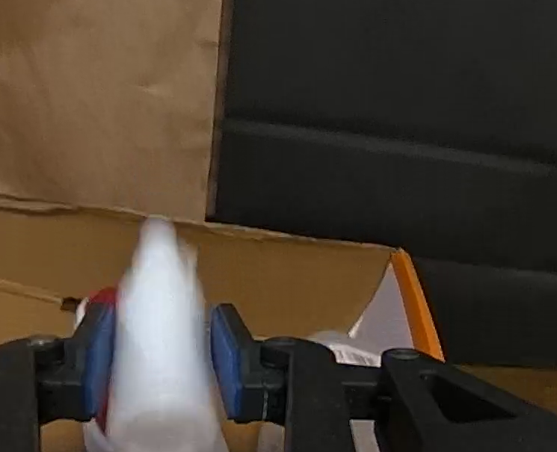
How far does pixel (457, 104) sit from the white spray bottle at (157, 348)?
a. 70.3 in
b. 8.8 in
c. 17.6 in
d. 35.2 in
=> b
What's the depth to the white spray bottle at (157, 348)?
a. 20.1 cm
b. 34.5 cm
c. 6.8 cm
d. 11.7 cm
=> d
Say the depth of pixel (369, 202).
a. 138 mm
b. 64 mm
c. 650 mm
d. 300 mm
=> d
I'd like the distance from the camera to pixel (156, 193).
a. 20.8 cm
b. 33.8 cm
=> b
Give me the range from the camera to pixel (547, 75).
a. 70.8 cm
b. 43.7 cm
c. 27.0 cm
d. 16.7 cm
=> c
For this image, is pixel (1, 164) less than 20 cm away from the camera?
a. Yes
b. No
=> b
